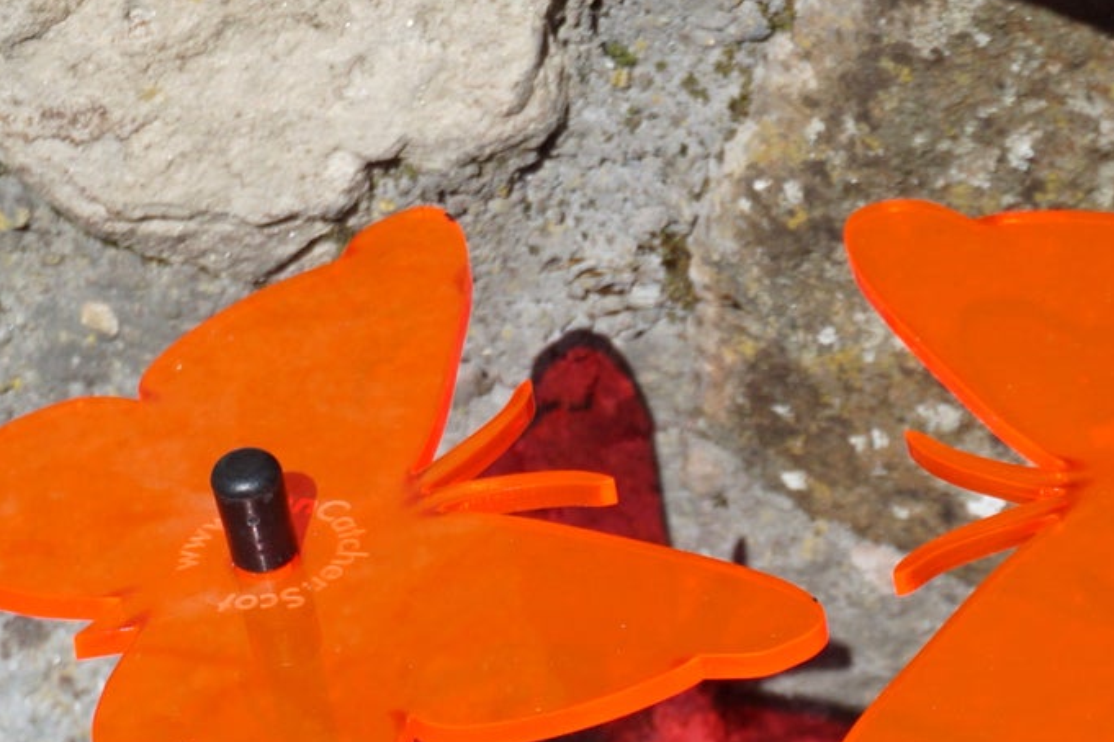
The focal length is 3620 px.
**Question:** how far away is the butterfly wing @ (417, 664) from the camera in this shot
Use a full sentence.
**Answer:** The picture puts the butterfly wing @ (417, 664) at a depth of 13.4 in.

